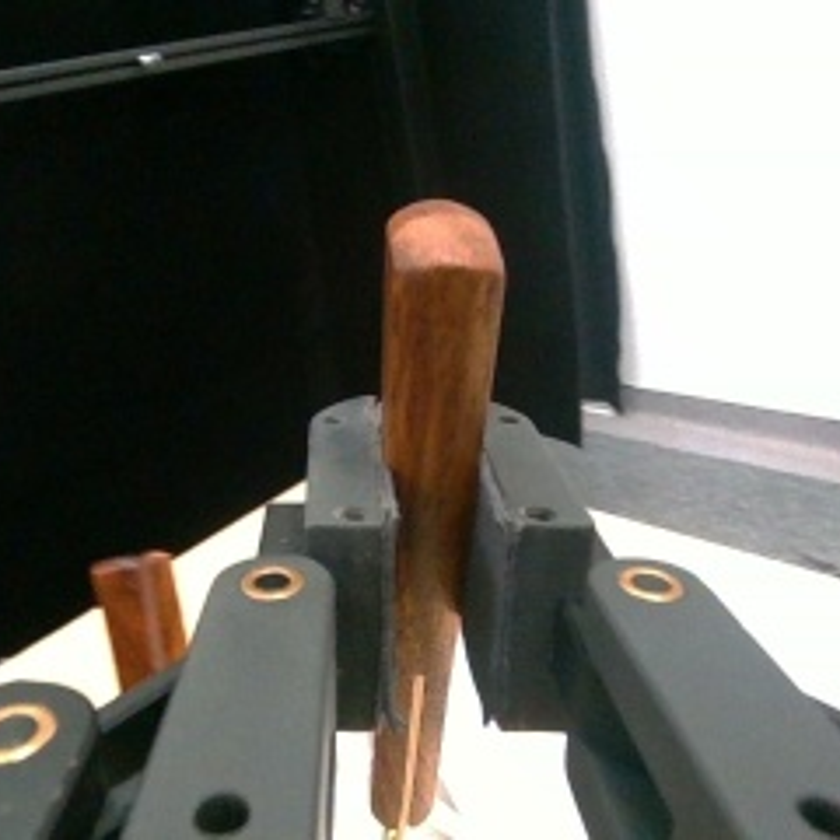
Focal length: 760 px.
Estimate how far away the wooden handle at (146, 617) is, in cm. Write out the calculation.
Real span ≈ 2.3 cm
Edge pixels: (107, 625), (179, 611)
Span in pixels = √((179 − 107)² + (625 − 611)²) = 73 px
Distance = focal length × real span / span in pixels = 760 × 2.3 / 73 = 23.9 cm
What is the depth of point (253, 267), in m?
1.381
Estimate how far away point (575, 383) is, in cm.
150.9
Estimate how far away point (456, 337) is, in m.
0.080
